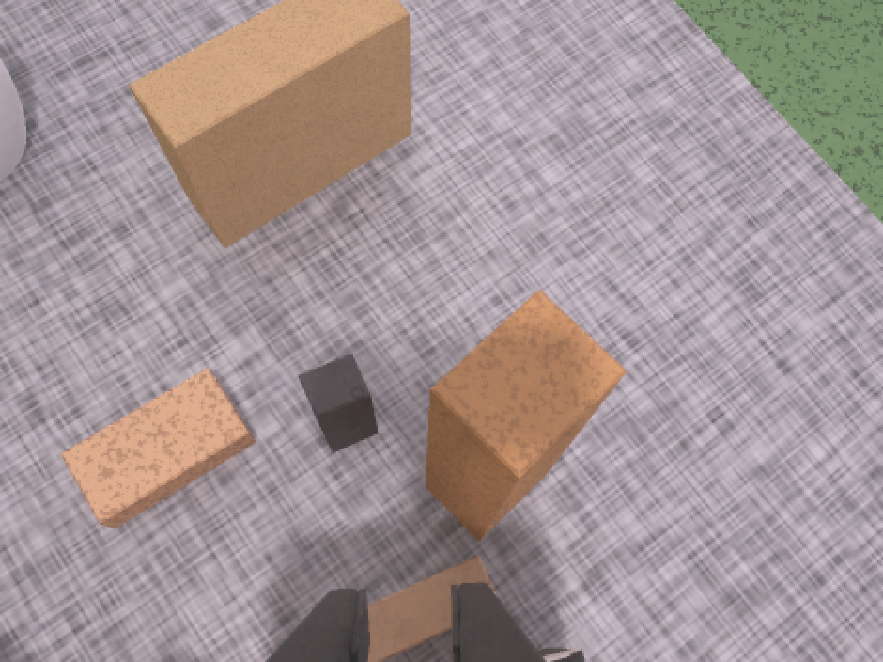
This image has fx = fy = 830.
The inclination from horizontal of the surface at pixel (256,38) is 0°.
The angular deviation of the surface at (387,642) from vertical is 89°.
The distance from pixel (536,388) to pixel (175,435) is 16.2 centimeters.
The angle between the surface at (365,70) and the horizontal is 90°.
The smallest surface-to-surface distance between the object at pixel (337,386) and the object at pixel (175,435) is 2.4 centimeters.
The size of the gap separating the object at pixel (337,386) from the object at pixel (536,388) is 2.7 centimeters.
